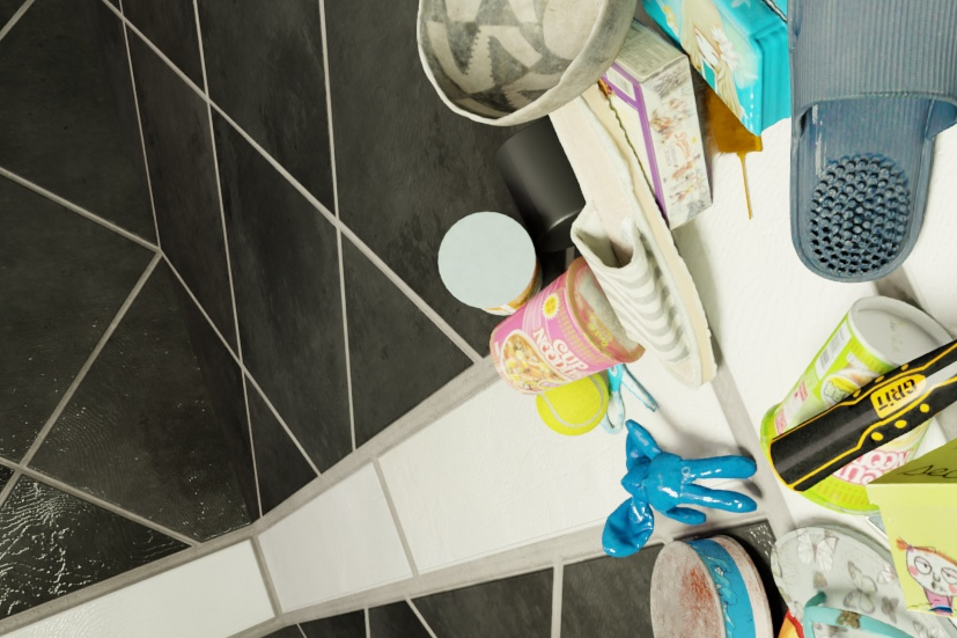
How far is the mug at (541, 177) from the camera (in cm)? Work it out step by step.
Opposite edges: (518, 131), (571, 247)
True size parallel to the image plane ≈ 11.0 cm
Size in pixels = √((571 - 518)² + (247 - 131)²) = 128 px
Focal length ≈ 1060 px
Distance from the camera = focal length · true size / size in pixels = 1060 · 11.0 / 128 = 91.1 cm
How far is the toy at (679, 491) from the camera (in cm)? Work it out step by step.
Opposite edges: (615, 509), (756, 509)
True size parallel to the image plane ≈ 11.6 cm
Size in pixels = 756 - 615 = 141 px
Distance from the camera = focal length · true size / size in pixels = 1060 · 11.6 / 141 = 87.2 cm
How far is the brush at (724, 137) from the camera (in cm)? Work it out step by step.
Opposite edges: (698, 74), (750, 219)
True size parallel to the image plane ≈ 10.8 cm
Size in pixels = √((750 - 698)² + (219 - 74)²) = 154 px
Distance from the camera = focal length · true size / size in pixels = 1060 · 10.8 / 154 = 74.3 cm
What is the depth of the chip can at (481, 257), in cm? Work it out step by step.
Opposite edges: (489, 211), (489, 314)
True size parallel to the image plane ≈ 9.0 cm
Size in pixels = 314 - 211 = 103 px
Distance from the camera = focal length · true size / size in pixels = 1060 · 9.0 / 103 = 92.6 cm
